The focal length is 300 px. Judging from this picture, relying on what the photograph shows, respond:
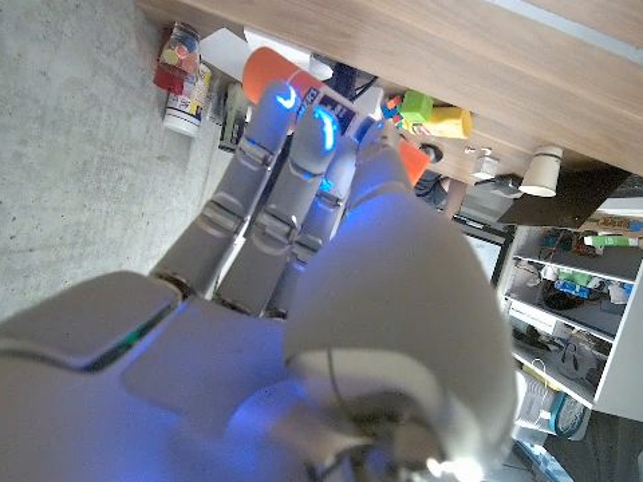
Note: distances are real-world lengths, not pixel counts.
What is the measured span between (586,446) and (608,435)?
16.6 centimetres

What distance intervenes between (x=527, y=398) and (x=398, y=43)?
2.04 meters

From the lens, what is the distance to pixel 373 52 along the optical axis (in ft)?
1.72

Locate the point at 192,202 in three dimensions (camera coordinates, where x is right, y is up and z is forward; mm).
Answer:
(-621, 169, 1473)

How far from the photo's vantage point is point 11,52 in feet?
1.70

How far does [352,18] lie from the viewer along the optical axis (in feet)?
1.49

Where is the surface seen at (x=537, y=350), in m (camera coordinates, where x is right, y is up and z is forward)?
(1.546, -0.720, 2.028)

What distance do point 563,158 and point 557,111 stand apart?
0.35 meters

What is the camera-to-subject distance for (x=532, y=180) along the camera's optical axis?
0.78 metres

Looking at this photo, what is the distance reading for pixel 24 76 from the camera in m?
0.55

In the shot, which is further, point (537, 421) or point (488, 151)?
point (537, 421)

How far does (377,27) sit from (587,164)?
2.289 feet

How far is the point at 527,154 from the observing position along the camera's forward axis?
84.4cm

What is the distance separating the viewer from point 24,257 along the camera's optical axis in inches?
25.23

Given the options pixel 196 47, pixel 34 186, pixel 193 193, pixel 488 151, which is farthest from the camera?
pixel 193 193

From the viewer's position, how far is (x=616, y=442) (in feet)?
5.30

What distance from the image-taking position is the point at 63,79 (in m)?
0.62

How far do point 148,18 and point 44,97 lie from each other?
36.9 centimetres

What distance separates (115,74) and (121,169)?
0.23 metres

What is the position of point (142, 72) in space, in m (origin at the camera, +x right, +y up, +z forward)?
(-0.493, 0.430, 0.858)

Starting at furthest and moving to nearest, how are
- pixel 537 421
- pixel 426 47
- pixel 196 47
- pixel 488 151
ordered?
pixel 537 421 → pixel 488 151 → pixel 196 47 → pixel 426 47

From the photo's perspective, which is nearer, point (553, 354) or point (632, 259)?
point (632, 259)

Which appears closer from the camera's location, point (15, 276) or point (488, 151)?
point (15, 276)
